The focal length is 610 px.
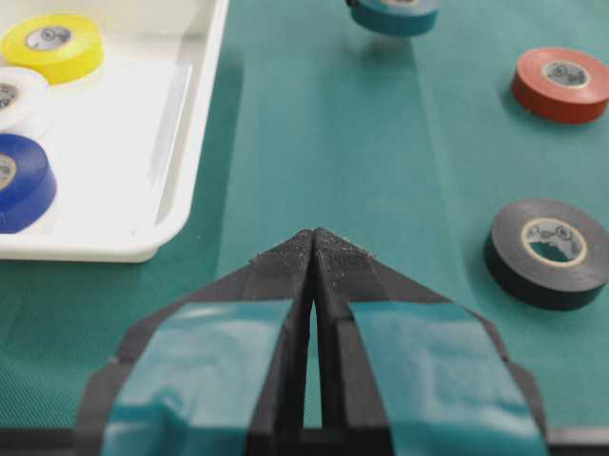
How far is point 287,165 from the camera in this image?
418mm

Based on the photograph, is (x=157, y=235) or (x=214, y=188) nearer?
(x=157, y=235)

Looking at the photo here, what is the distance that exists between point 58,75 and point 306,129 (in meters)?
0.202

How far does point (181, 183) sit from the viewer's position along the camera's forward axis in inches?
13.74

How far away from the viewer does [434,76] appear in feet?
1.659

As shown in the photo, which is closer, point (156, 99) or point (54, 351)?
point (54, 351)

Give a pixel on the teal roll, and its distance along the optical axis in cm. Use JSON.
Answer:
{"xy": [391, 14], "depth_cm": 48.3}

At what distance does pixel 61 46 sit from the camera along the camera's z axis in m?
0.482

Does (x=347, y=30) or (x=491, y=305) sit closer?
(x=491, y=305)

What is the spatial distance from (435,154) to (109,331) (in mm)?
252

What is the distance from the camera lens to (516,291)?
342mm

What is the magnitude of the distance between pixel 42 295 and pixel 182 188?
9.8 cm

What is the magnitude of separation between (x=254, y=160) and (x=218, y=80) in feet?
0.344

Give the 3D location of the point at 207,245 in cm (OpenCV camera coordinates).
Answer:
(-5.2, 1.3, 36.5)

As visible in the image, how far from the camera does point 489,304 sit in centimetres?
34.1

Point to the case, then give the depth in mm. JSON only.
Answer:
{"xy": [124, 143], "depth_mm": 427}

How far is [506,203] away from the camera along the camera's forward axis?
40.0cm

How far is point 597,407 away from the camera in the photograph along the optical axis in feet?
0.982

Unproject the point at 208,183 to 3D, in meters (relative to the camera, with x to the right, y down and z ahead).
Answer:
(-0.056, -0.027, 0.403)
